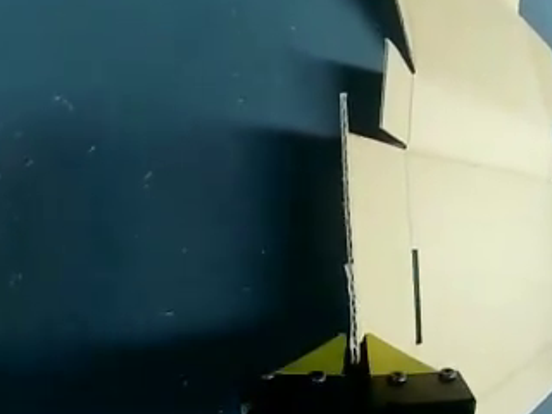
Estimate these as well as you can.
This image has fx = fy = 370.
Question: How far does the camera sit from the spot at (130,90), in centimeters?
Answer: 10.8 centimetres

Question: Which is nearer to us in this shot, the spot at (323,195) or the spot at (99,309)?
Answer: the spot at (99,309)

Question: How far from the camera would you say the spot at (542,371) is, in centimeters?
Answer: 19.3 centimetres

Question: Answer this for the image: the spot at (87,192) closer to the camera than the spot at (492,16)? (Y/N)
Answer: Y

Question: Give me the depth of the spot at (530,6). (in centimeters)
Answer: 29.2 centimetres

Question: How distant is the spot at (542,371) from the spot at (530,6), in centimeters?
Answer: 38.5 centimetres

